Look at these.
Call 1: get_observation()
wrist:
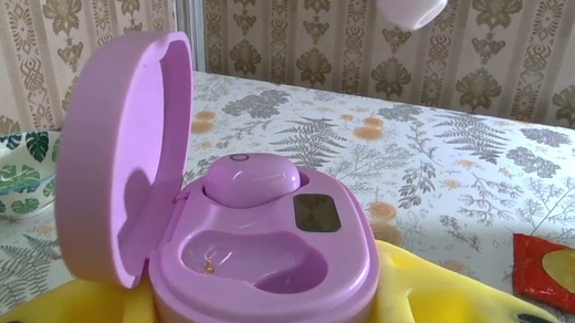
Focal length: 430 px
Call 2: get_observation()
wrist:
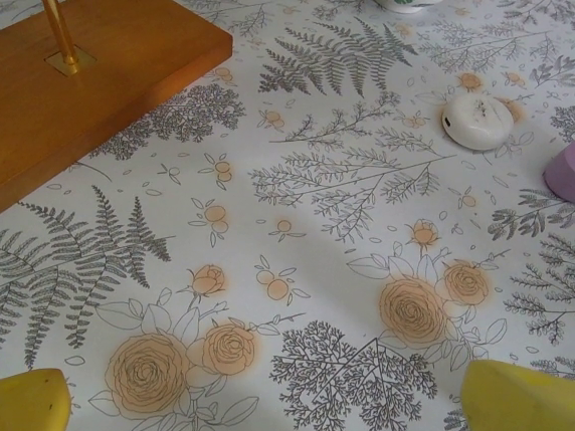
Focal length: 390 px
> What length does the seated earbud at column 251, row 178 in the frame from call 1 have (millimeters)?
21
